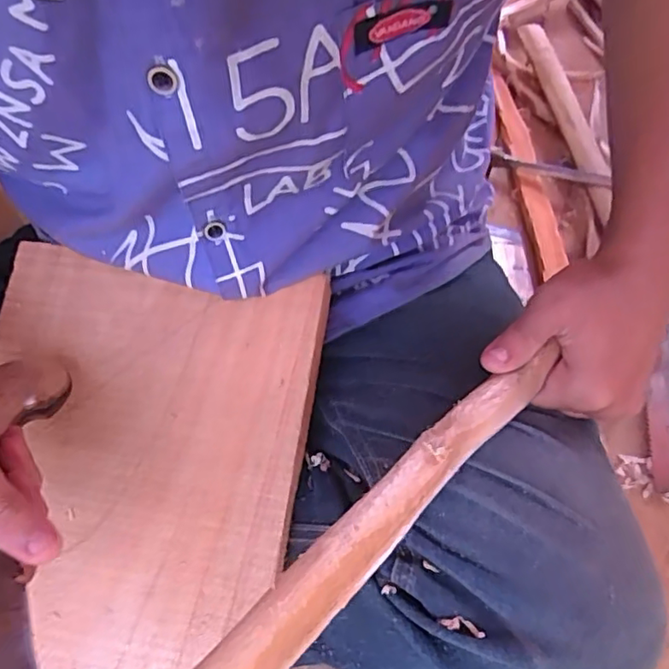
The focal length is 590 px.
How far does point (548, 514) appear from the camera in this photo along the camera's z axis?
0.28 meters

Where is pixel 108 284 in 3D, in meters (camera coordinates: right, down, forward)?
(-0.143, -0.030, 0.370)

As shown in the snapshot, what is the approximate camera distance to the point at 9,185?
386 millimetres

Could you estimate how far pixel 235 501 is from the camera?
31.5 centimetres

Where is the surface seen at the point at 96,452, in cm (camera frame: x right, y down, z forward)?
(-14.0, 7.0, 33.0)

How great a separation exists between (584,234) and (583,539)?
0.48m

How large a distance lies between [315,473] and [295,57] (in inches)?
8.30

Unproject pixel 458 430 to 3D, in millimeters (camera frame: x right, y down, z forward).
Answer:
(55, 44, 264)

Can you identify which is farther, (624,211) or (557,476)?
(624,211)

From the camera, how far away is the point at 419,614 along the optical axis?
0.864ft

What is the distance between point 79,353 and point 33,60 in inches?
6.54

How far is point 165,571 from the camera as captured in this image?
0.996 ft

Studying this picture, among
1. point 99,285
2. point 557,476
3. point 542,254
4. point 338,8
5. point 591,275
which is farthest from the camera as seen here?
point 542,254

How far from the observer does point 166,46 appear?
234 mm

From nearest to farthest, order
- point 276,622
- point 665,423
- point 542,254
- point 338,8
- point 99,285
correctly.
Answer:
point 276,622
point 338,8
point 99,285
point 665,423
point 542,254

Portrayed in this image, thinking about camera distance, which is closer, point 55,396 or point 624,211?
point 55,396

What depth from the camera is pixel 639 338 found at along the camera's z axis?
0.32 metres

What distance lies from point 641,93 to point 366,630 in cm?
32.5

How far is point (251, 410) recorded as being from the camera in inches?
13.10

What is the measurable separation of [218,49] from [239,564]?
0.24 metres

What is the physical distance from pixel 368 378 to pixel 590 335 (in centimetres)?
12.4

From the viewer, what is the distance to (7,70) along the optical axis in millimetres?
250

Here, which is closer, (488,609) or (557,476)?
(488,609)
